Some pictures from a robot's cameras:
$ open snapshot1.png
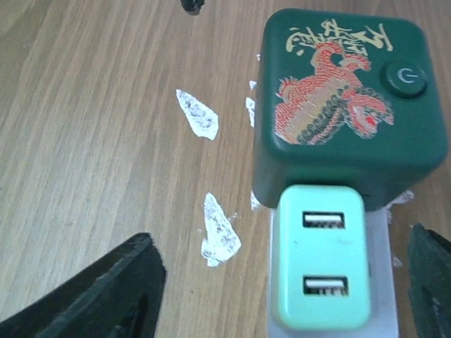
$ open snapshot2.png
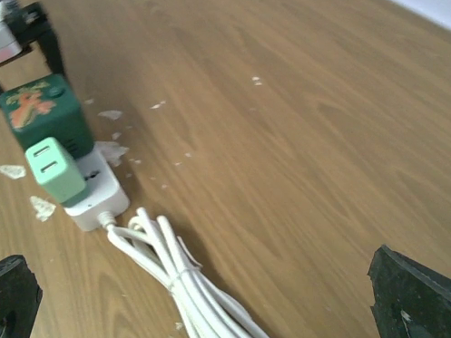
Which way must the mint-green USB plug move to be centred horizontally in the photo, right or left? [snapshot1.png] left
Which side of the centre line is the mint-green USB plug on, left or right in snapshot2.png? left
